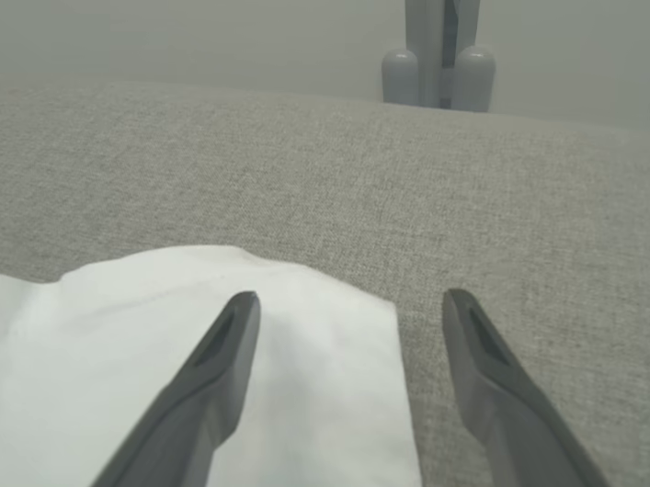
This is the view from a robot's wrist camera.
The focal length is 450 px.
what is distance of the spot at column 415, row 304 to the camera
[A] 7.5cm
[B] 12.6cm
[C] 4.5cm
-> B
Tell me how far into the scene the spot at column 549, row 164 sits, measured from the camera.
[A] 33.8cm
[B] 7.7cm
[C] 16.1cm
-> C
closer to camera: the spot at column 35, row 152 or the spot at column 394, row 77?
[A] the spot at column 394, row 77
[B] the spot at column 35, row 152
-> B
